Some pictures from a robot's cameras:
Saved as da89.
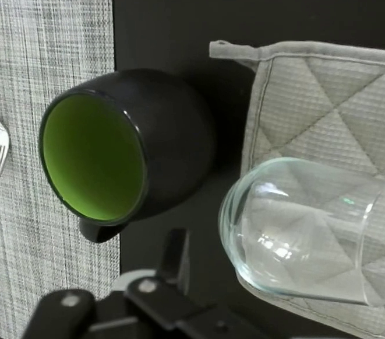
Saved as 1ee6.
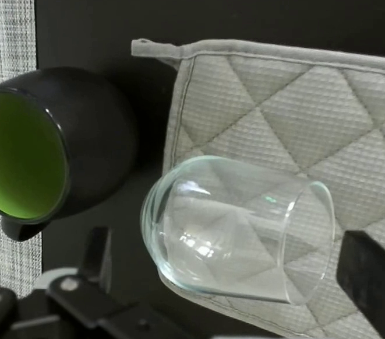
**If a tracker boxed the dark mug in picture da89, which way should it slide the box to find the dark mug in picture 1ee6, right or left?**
Left

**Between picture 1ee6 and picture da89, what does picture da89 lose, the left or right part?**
Right

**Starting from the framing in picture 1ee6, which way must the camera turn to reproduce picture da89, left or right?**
Left

